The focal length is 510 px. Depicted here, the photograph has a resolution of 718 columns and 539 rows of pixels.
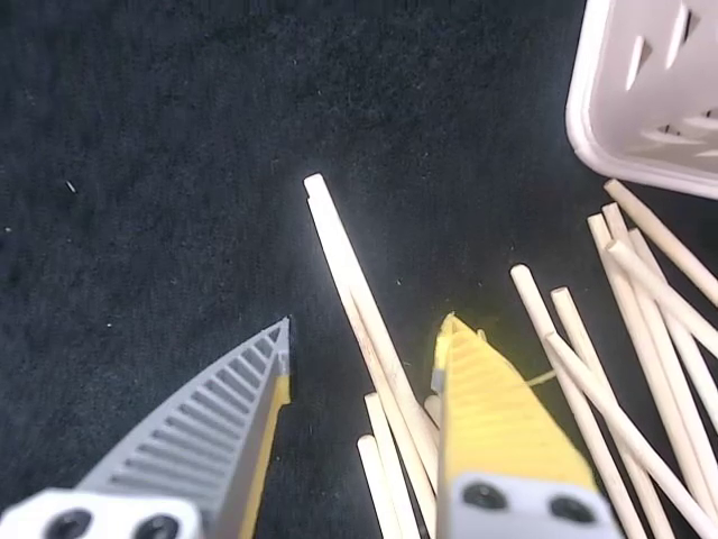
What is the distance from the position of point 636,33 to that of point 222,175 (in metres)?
0.126

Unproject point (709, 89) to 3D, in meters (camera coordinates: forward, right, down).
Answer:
(0.110, 0.079, -0.038)

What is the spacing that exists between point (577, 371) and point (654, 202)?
0.060 metres

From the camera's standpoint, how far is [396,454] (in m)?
0.159

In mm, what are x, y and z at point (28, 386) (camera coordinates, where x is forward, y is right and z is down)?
(160, -99, 39)

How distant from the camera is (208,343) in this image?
162 millimetres

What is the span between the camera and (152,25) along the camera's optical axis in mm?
162

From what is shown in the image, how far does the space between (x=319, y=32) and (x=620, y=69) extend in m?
0.090

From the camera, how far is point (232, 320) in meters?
0.162

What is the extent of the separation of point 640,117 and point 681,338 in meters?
0.074

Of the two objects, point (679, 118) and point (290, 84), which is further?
point (290, 84)

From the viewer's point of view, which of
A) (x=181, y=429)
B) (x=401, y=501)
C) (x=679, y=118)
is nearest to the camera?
(x=181, y=429)

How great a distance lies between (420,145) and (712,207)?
0.323ft

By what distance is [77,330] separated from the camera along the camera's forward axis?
161 mm

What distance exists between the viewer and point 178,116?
16.2 cm

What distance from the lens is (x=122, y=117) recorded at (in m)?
0.162

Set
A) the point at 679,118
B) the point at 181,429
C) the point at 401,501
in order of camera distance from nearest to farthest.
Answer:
the point at 181,429 < the point at 679,118 < the point at 401,501

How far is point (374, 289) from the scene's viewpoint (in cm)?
16.3

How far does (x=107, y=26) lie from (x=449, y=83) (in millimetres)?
110

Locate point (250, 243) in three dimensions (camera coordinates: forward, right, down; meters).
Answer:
(0.162, -0.030, -0.006)

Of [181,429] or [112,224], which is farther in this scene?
[112,224]

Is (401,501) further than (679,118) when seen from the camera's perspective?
Yes

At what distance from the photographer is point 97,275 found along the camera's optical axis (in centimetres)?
16.1
